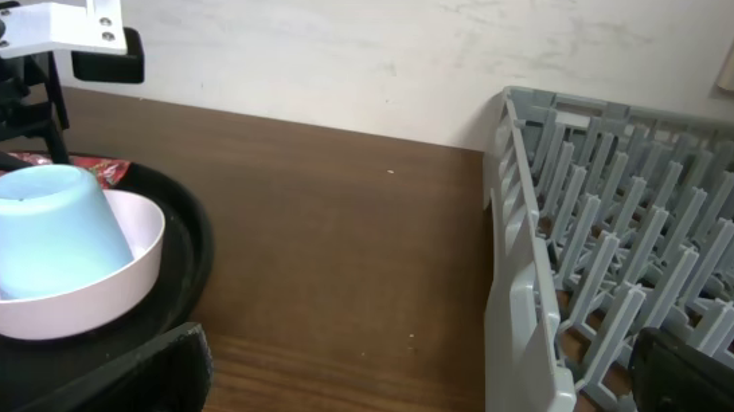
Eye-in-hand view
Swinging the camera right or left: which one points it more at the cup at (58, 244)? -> left
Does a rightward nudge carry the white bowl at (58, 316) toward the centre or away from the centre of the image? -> toward the centre
